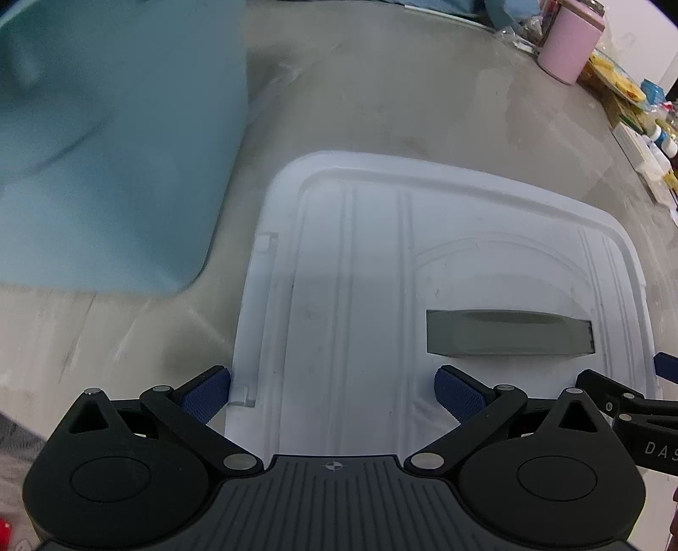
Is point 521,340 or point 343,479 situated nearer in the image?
point 343,479

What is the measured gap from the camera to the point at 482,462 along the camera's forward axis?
0.055m

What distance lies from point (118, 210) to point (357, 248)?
0.109 metres

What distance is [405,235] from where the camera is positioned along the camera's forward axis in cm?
16.1

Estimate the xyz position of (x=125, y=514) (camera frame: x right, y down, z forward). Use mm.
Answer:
(-37, 39, 37)

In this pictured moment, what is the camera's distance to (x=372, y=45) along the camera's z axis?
0.302m

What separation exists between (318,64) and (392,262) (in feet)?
0.843

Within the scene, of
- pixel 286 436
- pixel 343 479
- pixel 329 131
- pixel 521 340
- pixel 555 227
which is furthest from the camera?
pixel 329 131

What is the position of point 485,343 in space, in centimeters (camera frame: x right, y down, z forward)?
(7.4, 2.5, 14.4)

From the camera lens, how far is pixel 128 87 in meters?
0.067

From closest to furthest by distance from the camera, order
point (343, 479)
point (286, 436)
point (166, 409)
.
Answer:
point (343, 479)
point (166, 409)
point (286, 436)

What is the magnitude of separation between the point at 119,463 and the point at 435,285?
147 millimetres

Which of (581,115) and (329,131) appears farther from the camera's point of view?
(581,115)

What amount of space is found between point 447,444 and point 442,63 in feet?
1.331

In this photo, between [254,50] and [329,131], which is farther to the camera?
[254,50]

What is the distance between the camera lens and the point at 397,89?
25.7 cm

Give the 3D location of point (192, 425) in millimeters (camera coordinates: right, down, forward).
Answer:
(-37, 34, 71)

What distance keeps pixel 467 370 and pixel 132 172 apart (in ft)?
0.536

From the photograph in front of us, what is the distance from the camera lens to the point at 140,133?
3.32 inches

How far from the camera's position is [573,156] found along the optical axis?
0.250 meters

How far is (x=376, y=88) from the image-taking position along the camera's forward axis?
25.4 centimetres

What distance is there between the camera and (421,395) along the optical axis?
13.4 centimetres
